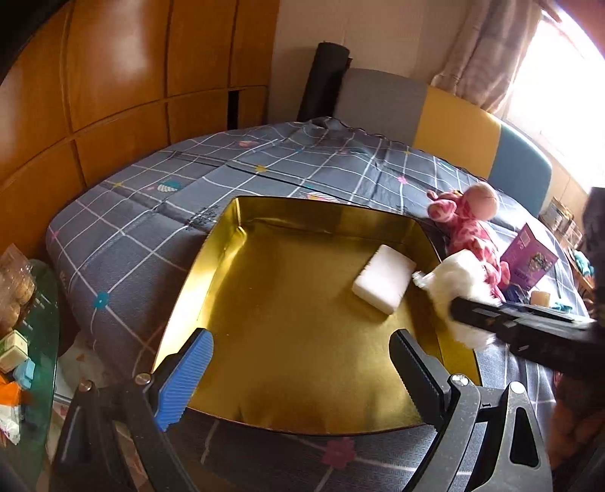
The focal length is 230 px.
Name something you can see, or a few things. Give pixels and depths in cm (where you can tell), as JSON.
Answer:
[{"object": "crumpled clear plastic bag", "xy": [459, 288]}, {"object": "white foam block", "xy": [383, 283], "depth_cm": 25.9}, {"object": "purple carton", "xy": [529, 261]}, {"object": "pink spotted plush giraffe", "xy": [469, 227], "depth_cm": 29.2}, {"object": "gold tin tray", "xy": [212, 242], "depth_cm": 25.5}]

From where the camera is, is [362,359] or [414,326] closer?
[362,359]

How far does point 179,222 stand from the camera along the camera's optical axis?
0.338 meters

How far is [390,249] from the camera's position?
30.5 cm

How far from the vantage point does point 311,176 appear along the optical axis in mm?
493

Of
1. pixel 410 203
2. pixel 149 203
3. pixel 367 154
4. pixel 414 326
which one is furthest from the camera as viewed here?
pixel 367 154

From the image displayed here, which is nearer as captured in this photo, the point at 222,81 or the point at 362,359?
the point at 362,359

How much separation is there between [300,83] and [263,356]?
1.417 metres

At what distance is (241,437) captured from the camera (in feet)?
0.492

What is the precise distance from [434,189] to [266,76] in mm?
1167

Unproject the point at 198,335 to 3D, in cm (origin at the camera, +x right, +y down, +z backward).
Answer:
(-4.8, 3.4, -9.8)

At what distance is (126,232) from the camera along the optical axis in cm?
30.7

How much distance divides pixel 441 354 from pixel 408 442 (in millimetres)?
111

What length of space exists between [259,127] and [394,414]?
87.7cm

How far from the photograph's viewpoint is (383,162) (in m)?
0.628

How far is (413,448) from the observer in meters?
0.146

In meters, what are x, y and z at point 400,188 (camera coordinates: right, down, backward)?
(0.249, -0.189, -0.520)

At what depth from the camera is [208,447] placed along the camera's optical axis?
13.8cm
